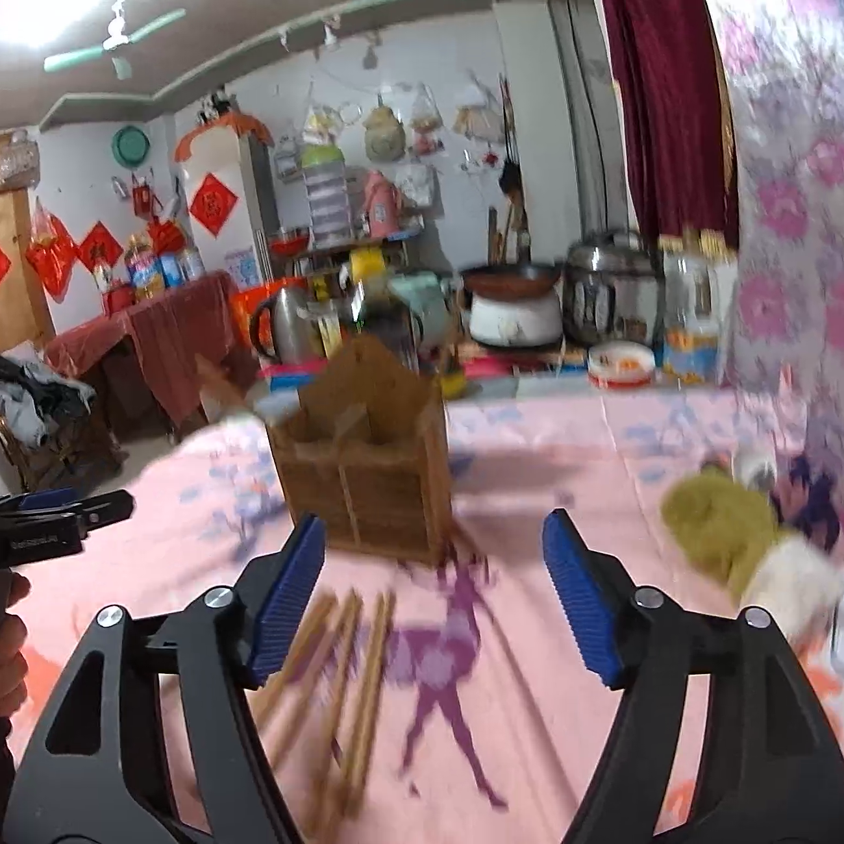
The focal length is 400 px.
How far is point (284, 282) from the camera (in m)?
1.983
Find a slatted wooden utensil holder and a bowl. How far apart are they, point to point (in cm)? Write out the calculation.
Slatted wooden utensil holder: pixel (363, 449), depth: about 31.5 cm
Bowl: pixel (615, 364), depth: about 63.9 cm
Offset in the image plane: about 38.9 cm
Depth offset = 63.9 - 31.5 = 32.4 cm
Total distance = sqrt(offset in the image plane^2 + depth offset^2) = sqrt(38.9^2 + 32.4^2) = 50.6 cm
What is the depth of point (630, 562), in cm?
29.7
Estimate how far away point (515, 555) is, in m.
0.333
